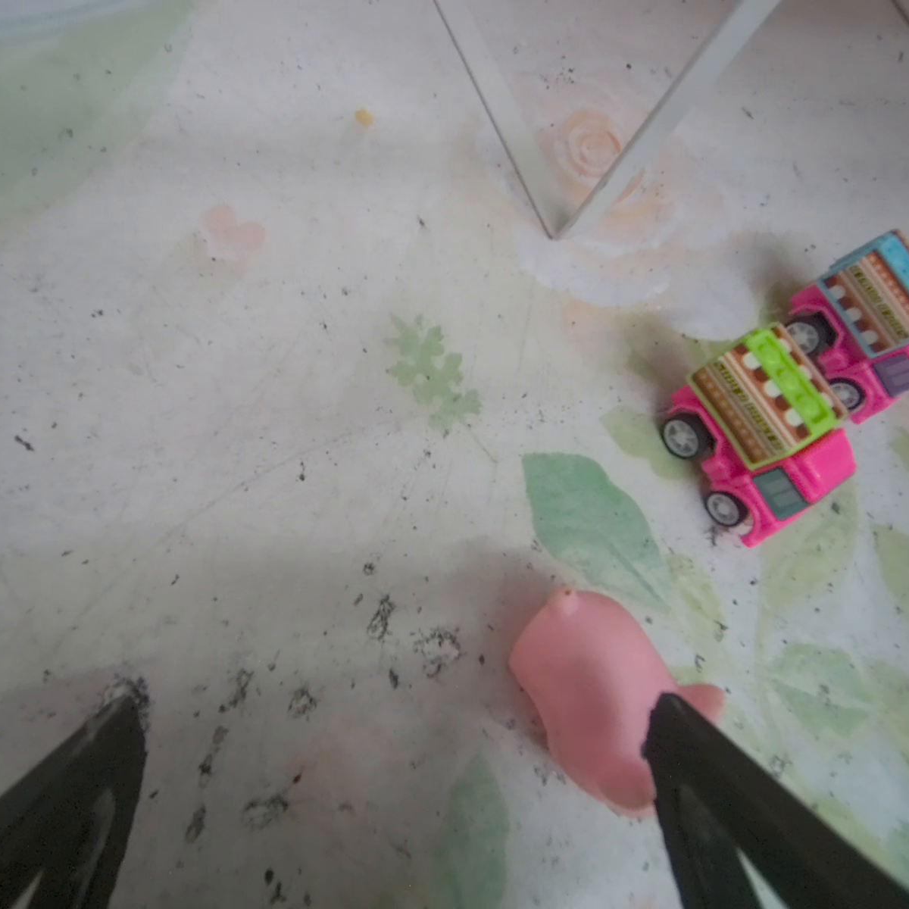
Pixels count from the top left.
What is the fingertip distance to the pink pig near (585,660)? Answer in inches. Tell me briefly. 1.7 in in a straight line.
